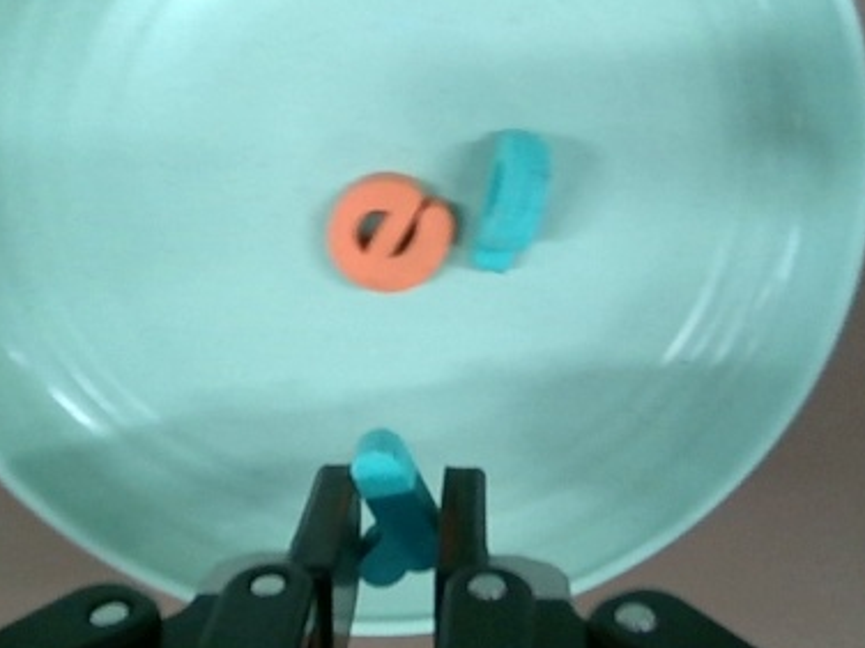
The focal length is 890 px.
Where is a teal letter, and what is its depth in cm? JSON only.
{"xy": [389, 499], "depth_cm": 14.9}
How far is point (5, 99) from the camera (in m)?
0.18
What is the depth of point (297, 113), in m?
0.19
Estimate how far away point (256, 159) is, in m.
0.19
